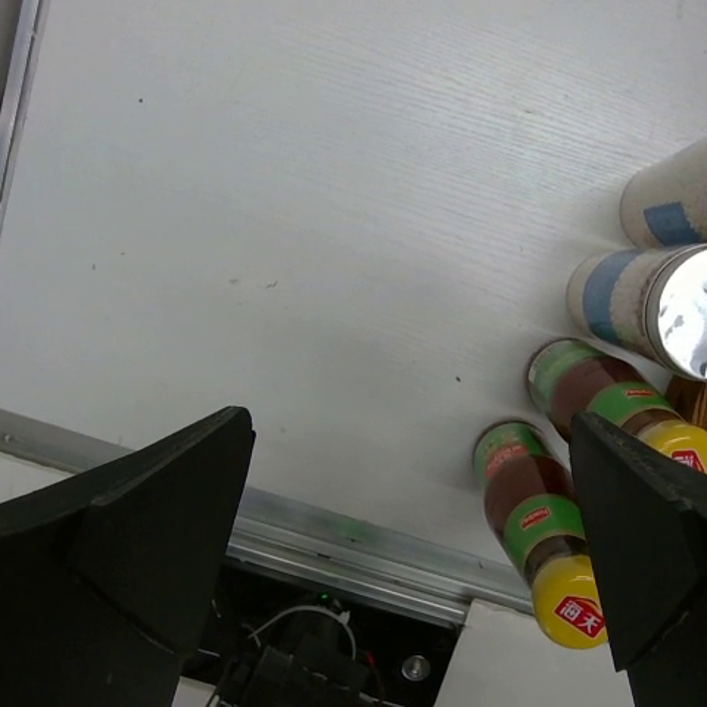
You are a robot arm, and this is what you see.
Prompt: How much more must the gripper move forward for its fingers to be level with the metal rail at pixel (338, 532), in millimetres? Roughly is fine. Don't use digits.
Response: Eighty-two millimetres

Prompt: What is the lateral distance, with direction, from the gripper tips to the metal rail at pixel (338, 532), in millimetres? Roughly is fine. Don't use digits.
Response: Left fifty-nine millimetres

